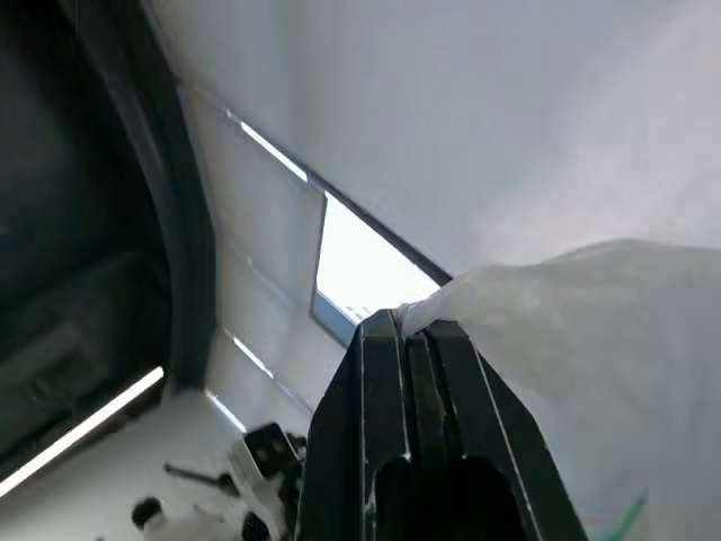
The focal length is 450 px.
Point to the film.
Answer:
(585, 337)

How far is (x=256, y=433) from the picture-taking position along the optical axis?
32.1 cm

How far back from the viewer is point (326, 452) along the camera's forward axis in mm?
61

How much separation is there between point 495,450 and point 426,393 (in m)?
0.01

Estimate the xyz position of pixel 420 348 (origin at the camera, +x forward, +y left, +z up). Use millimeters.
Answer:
(80, -12, -14)

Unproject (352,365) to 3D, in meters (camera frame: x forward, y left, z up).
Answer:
(0.075, 0.000, -0.016)

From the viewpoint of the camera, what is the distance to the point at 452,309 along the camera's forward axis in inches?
4.32

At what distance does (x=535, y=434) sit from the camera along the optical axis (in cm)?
6.4

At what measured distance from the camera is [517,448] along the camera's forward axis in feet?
0.20

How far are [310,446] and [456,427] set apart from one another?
21 millimetres

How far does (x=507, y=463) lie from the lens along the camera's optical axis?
0.06 metres

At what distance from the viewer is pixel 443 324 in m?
0.09

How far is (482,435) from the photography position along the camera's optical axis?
0.06 metres
